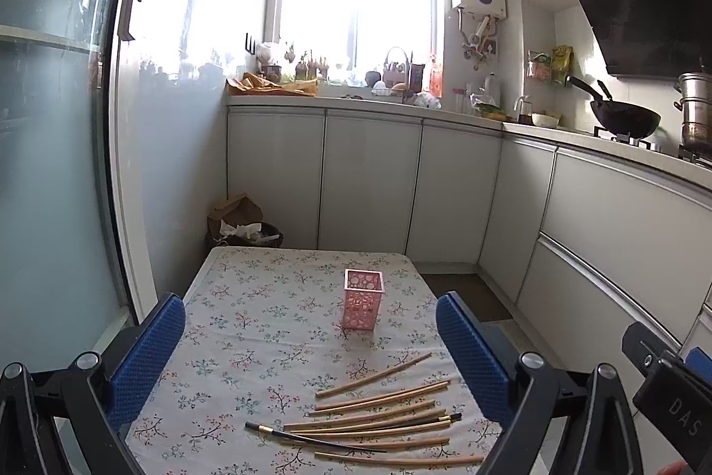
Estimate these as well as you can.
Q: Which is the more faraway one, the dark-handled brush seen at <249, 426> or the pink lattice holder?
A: the pink lattice holder
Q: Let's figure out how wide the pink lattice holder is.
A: 7.1 centimeters
